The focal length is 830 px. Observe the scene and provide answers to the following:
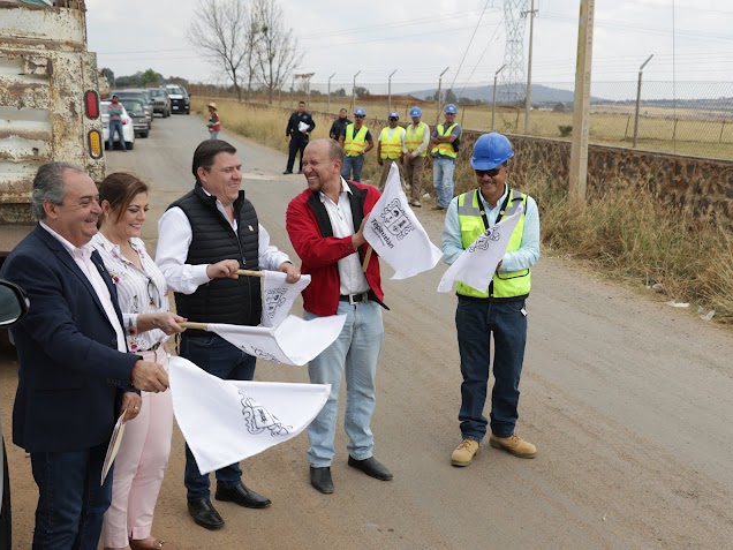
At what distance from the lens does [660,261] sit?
9.80 m

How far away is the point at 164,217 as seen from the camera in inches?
166

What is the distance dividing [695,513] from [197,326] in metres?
2.93

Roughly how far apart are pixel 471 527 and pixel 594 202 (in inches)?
313

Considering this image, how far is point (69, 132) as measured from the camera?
7133 millimetres

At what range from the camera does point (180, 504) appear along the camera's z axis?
182 inches

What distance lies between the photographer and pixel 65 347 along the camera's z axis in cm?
305

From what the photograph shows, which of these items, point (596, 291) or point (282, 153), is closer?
point (596, 291)

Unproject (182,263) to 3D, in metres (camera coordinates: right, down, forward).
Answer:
(-0.90, -0.06, 4.11)

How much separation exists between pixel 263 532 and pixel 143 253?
158cm

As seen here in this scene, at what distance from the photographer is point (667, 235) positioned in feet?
33.3

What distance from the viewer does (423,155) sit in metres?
16.1

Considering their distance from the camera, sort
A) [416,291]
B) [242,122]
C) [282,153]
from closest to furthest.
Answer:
[416,291] → [282,153] → [242,122]

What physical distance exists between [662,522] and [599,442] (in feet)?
3.43

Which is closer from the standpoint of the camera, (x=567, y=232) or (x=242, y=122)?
(x=567, y=232)

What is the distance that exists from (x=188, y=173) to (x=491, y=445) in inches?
646

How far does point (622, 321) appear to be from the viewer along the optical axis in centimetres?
834

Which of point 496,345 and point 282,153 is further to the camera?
point 282,153

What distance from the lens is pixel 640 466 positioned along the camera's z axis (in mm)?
5145

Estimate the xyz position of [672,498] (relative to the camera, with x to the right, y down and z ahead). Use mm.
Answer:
(1740, 1271, 4746)

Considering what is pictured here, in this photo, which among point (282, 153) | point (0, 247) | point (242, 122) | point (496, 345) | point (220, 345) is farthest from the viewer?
point (242, 122)

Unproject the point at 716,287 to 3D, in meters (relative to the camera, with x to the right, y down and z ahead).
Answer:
(3.70, 0.13, 8.83)

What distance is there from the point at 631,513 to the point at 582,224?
717cm
